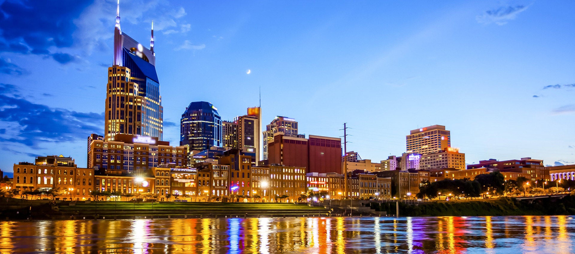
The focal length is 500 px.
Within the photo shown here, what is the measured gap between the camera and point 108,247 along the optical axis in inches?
1570

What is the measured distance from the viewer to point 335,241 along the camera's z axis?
46781 mm

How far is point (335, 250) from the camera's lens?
38.1m

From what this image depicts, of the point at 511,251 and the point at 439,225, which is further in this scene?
the point at 439,225

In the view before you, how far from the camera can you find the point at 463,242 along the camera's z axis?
149 feet

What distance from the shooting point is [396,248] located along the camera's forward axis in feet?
132

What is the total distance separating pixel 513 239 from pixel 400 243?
13.1m

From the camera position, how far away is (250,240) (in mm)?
46812

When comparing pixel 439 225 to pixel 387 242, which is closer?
pixel 387 242

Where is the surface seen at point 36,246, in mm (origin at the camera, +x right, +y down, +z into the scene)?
(-20665, 9833, 41000)

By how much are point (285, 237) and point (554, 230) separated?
38.0m

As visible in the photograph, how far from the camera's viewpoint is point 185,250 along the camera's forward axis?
37.5 m

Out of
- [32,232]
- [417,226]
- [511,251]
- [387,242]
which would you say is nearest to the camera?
[511,251]

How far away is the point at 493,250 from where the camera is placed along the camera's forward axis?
1528 inches

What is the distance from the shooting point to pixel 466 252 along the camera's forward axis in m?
36.6

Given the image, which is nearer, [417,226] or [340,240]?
[340,240]

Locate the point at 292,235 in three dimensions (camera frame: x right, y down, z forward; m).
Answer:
(0.50, 11.79, 54.06)

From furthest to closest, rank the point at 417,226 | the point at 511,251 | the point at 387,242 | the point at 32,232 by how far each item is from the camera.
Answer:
the point at 417,226 → the point at 32,232 → the point at 387,242 → the point at 511,251

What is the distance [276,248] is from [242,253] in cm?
461

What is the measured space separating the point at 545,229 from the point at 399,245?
33842 millimetres

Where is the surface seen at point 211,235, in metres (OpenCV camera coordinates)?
(-8.26, 11.76, 53.91)

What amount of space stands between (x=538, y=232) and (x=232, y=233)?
3611 cm

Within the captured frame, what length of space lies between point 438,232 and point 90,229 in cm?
4419
